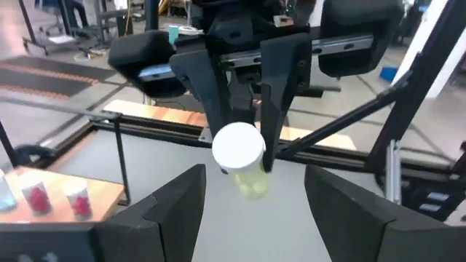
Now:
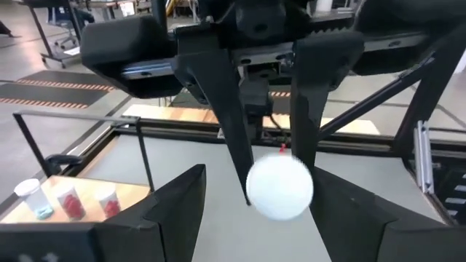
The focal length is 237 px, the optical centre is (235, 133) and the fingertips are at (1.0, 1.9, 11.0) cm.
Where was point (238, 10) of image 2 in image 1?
[217, 22]
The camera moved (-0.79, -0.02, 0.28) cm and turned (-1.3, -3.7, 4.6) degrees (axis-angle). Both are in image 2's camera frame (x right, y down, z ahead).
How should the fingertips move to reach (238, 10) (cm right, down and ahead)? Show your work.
In image 1: (217, 22)
Lens distortion: small, but the point shifts too little to triangulate reliably
Estimated depth ~ 11.4 cm
Right of the camera = (x - centre x) * depth / focal length = (238 - 235) * 11.4 / 237 = 0.1 cm
Down from the camera = (y - centre y) * depth / focal length = (10 - 133) * 11.4 / 237 = -5.9 cm
From the fingertips = (right, down, depth) - fingertips = (0.1, -5.9, 11.4) - (1.0, 1.9, 11.0) = (-0.9, -7.8, 0.4) cm
Between the fingers? no
